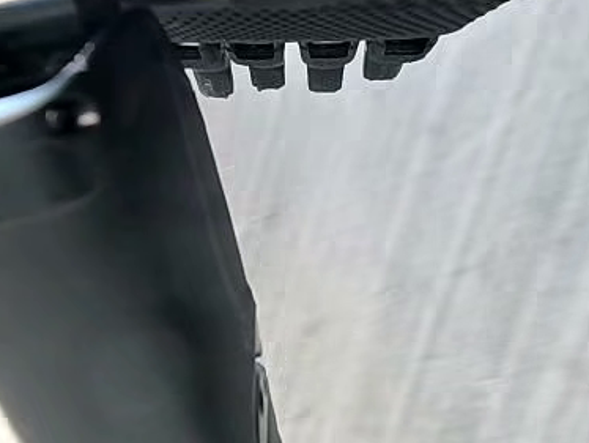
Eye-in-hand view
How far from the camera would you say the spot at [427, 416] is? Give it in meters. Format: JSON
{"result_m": 0.709}
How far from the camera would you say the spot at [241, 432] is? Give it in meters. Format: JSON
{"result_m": 0.077}
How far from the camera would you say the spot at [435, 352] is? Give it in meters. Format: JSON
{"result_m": 0.702}
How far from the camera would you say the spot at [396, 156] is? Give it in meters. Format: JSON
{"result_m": 0.746}
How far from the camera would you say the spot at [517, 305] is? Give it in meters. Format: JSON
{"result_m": 0.631}
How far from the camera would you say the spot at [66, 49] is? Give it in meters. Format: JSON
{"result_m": 0.052}
